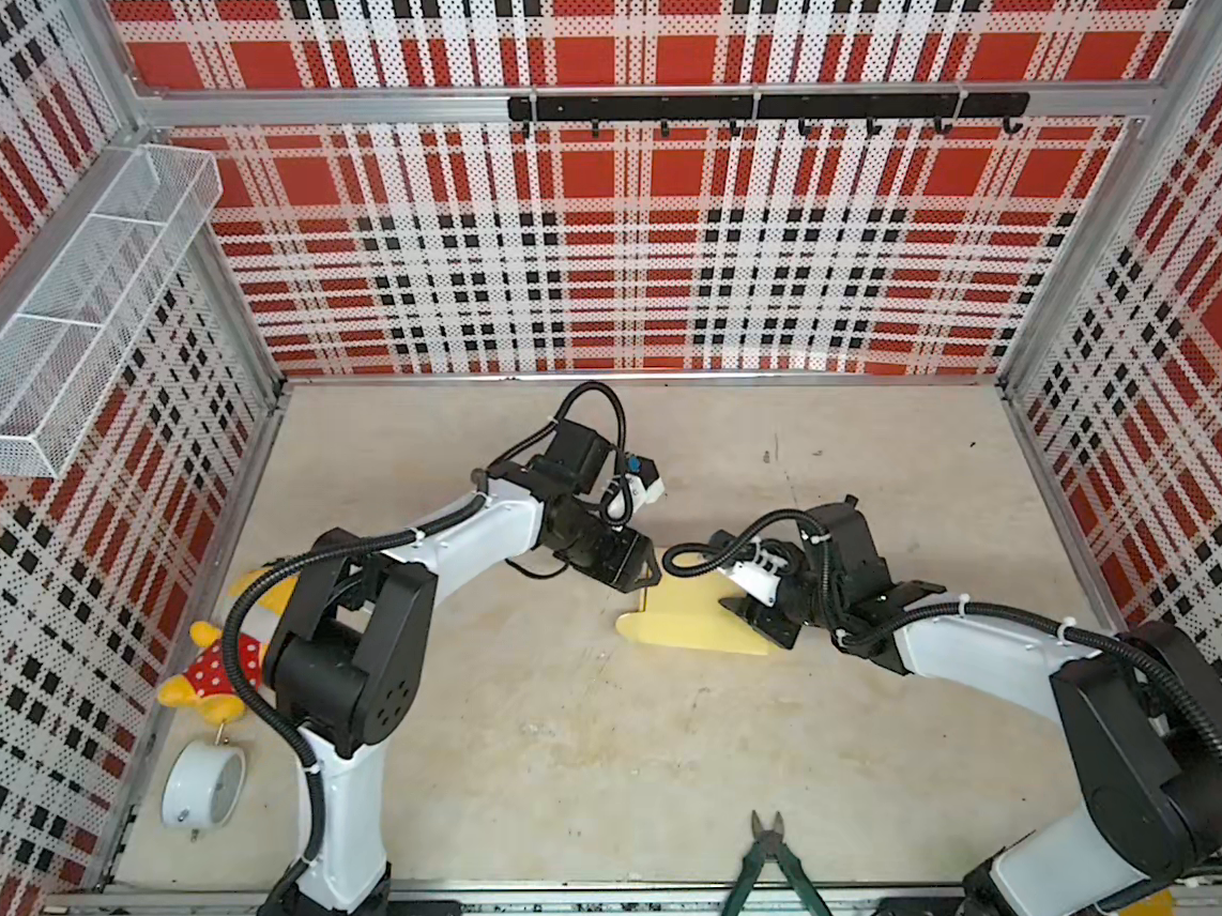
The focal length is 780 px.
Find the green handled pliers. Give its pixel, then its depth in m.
(767, 842), 0.803 m
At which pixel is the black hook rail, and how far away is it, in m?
(525, 112), 0.895 m
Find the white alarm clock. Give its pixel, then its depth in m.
(204, 784), 0.778 m
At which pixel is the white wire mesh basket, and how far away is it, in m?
(87, 307), 0.781 m
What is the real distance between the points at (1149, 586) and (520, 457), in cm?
79.5
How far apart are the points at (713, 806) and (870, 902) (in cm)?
17.4
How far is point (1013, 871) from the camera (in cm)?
62.8
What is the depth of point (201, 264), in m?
1.056
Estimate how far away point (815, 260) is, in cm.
112.8
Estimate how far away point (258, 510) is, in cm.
109.1
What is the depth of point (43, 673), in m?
0.779
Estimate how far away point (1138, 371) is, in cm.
98.9
